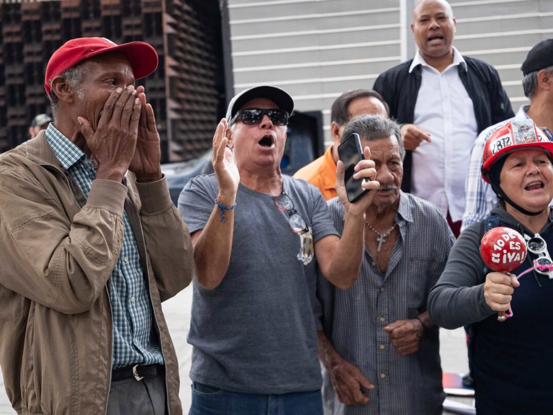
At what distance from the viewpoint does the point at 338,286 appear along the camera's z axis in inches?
105

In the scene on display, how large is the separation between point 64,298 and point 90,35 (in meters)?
16.2

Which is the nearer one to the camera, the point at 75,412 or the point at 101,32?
the point at 75,412

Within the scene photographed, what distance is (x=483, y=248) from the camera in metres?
2.18

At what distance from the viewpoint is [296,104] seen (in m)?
11.0

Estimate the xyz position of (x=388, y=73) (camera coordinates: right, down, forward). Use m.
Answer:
(0.70, -0.83, 4.26)

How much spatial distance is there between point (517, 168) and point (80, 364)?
5.48 ft

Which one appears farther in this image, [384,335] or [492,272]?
[384,335]

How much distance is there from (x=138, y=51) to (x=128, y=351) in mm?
955

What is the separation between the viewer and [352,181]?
2482 mm

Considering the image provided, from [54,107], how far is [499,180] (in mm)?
1623

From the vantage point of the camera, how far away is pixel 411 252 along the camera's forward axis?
284 centimetres

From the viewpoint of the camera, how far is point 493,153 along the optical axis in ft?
8.42

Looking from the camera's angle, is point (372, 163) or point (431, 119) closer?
point (372, 163)

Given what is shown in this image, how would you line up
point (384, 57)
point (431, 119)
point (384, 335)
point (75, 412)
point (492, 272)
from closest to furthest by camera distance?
point (75, 412) < point (492, 272) < point (384, 335) < point (431, 119) < point (384, 57)

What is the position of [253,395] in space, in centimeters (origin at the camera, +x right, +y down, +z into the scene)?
(-9, 68, 251)

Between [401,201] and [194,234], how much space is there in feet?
2.99

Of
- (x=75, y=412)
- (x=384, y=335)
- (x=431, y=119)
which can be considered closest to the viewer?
(x=75, y=412)

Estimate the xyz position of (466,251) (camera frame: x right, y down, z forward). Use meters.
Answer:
(0.71, 0.17, 2.57)

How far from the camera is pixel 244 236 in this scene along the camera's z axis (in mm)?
2562

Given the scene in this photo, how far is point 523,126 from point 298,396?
51.2 inches

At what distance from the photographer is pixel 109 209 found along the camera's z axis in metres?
1.97

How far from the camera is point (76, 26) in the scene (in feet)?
56.5
